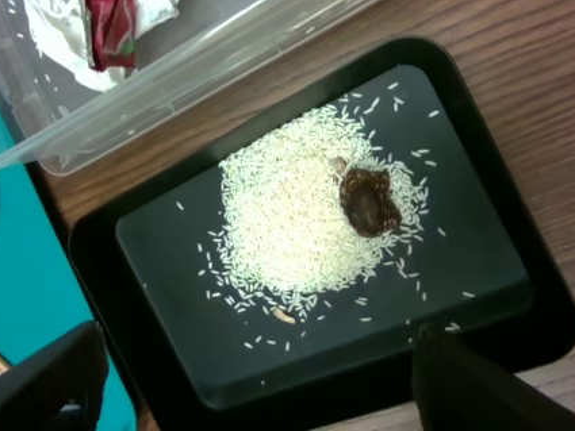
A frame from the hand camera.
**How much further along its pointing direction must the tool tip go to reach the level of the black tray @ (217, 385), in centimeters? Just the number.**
16.8

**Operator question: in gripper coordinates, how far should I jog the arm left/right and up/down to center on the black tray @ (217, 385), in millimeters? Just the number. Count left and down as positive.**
(+32, +205)

